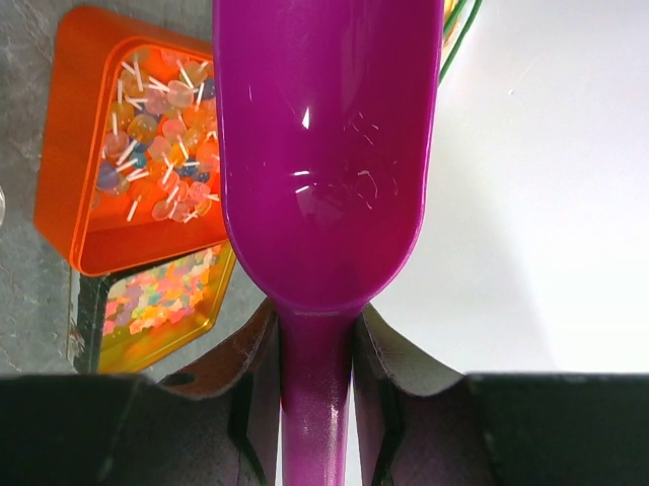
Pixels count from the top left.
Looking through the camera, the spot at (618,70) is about 435mm away.
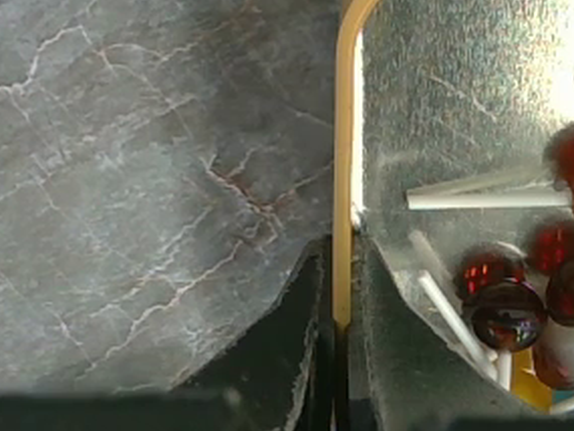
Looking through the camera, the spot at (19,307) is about 170mm away.
